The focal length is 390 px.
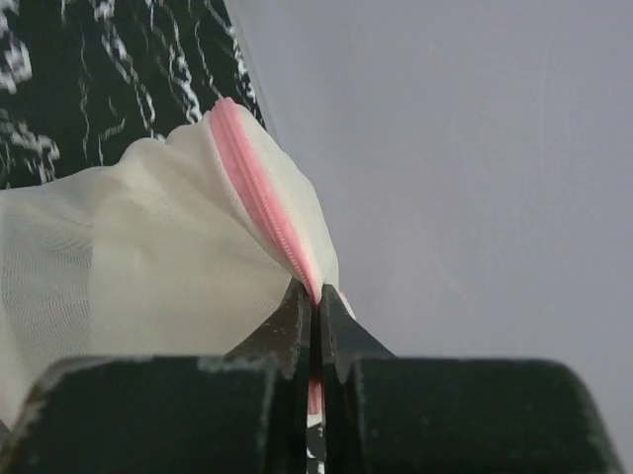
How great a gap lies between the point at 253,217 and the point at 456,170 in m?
0.350

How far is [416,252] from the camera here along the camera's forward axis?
48.0cm

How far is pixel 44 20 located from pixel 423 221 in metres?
0.420

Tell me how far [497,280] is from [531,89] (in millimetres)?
200

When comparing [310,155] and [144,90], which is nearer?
[144,90]

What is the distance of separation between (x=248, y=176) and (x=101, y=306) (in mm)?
116

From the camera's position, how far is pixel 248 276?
0.542 feet

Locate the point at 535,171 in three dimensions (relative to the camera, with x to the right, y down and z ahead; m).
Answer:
(0.214, -0.070, 0.382)

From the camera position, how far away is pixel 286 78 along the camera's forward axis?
1.737 ft

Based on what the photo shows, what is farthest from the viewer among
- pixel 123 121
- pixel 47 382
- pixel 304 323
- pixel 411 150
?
pixel 411 150

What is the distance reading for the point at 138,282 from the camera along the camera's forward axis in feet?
0.604

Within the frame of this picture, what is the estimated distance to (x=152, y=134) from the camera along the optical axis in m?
0.381

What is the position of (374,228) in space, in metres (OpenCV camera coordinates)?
(0.070, -0.016, 0.507)

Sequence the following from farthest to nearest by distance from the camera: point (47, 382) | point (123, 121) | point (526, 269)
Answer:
point (526, 269) > point (123, 121) > point (47, 382)

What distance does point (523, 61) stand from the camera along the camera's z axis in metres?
0.365

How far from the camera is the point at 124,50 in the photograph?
1.236 ft

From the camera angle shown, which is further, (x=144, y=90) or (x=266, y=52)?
(x=266, y=52)

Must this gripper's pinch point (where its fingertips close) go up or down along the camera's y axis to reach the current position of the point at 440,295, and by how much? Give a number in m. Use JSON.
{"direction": "down", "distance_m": 0.048}

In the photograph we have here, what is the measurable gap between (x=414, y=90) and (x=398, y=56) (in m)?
0.043

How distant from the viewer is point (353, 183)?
508 millimetres

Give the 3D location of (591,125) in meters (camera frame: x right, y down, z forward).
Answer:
(0.246, -0.104, 0.346)

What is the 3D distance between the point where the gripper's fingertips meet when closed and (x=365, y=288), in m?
0.398

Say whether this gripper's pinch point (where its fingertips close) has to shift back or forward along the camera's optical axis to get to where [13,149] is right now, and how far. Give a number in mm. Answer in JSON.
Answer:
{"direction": "forward", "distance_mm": 144}

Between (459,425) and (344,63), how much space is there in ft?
1.644

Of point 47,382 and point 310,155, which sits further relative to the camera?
point 310,155

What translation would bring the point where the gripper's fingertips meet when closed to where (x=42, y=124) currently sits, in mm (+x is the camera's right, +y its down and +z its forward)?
(-224, -114, 161)

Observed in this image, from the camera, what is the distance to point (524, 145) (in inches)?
15.02
